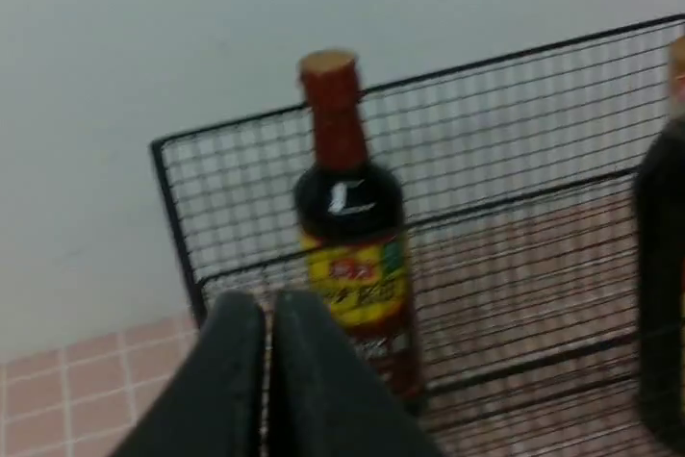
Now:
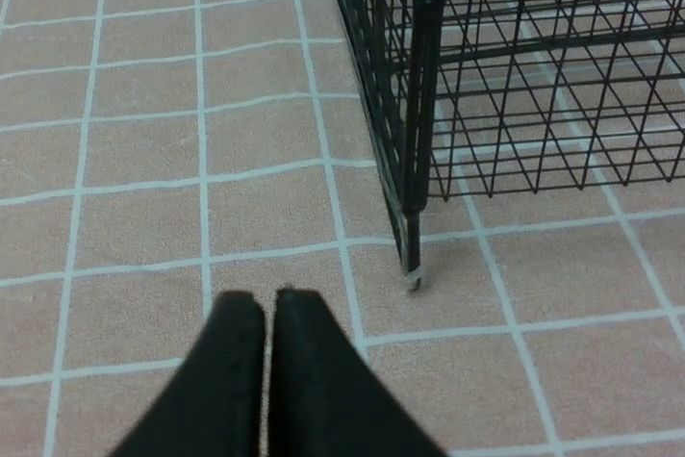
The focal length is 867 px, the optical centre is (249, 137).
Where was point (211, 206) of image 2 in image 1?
out of view
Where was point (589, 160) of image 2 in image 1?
out of view
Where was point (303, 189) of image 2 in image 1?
out of view
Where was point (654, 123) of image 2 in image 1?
out of view
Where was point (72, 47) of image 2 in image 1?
out of view
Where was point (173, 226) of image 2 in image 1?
out of view
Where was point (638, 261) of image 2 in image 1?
out of view
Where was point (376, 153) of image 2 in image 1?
out of view
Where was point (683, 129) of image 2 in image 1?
out of view
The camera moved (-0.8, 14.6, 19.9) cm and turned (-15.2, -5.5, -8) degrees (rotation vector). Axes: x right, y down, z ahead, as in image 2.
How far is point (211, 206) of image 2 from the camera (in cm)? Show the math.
Match in image 1: out of view, so can't triangulate
Depth by eye ~ 32.2 cm
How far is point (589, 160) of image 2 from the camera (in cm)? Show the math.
Match in image 1: out of view, so can't triangulate
Depth by eye ~ 31.9 cm
